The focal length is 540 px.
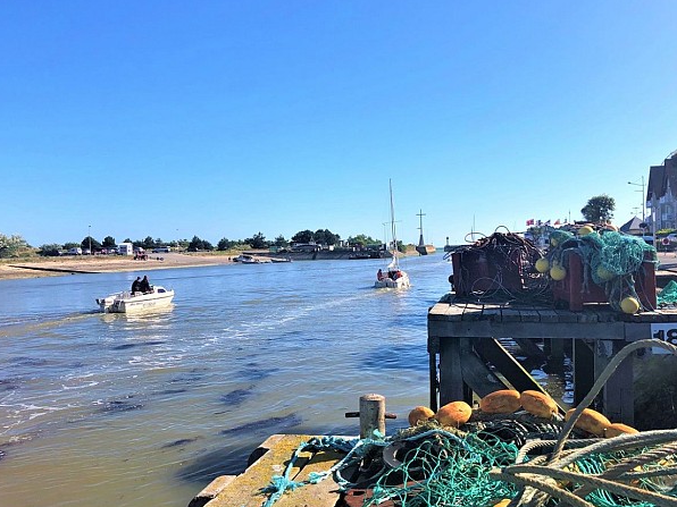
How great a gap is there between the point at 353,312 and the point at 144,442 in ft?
65.1

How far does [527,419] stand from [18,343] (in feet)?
72.8

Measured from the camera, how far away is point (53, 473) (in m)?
8.17

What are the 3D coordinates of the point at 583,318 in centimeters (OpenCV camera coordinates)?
(258, 69, 569)

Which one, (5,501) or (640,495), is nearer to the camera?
(640,495)

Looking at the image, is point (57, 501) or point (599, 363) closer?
point (599, 363)

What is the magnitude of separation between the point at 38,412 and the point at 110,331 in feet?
41.5

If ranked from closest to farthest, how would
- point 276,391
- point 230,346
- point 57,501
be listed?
point 57,501, point 276,391, point 230,346

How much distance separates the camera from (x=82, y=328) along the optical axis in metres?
25.2

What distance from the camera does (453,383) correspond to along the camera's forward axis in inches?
247

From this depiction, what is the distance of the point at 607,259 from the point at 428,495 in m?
3.46

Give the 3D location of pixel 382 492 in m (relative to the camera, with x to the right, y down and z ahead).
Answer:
(0.31, 1.71, 3.86)

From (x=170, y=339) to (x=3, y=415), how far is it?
9435 mm

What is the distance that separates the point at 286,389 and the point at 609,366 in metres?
10.3

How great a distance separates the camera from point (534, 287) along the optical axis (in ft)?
24.7

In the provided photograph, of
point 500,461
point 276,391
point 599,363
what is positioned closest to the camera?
point 500,461

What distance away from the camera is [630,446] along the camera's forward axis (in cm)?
246

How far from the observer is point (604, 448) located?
2498 mm

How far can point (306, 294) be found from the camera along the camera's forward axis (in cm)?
4147

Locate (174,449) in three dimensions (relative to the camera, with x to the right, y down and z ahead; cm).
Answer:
(-265, 318, 883)

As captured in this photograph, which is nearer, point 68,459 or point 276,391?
point 68,459

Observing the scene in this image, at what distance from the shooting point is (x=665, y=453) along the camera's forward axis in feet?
7.70

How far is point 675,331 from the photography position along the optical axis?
549 centimetres
